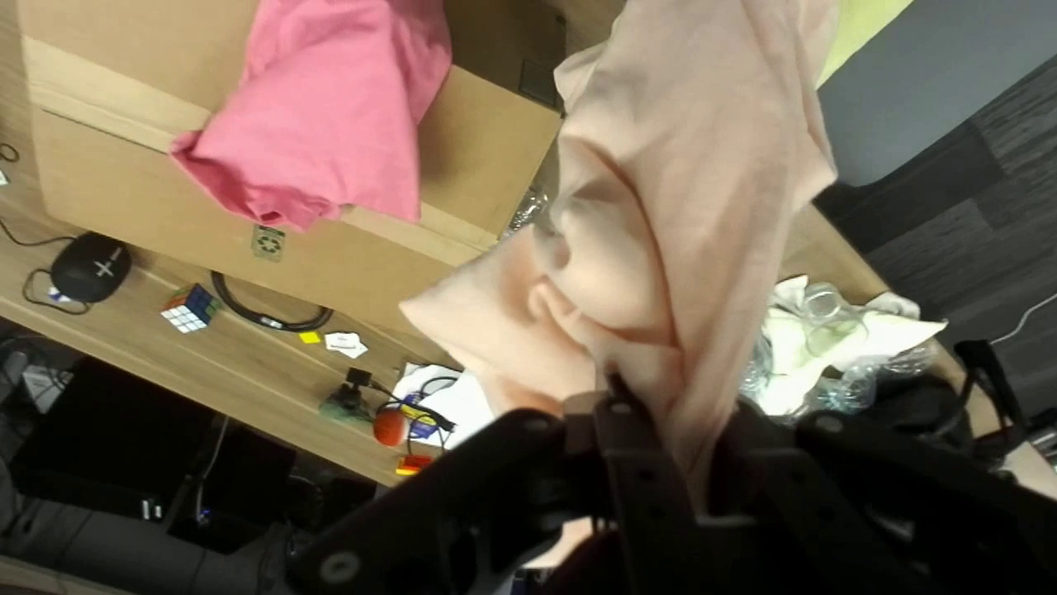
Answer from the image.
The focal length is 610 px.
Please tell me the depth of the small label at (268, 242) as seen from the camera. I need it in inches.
26.7 inches.
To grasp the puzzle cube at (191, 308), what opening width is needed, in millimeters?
86 millimeters.
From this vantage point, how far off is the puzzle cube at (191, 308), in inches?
42.3 inches.
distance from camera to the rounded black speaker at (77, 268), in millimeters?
972 millimeters.
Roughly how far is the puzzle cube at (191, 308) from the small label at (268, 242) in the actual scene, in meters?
0.510 meters.
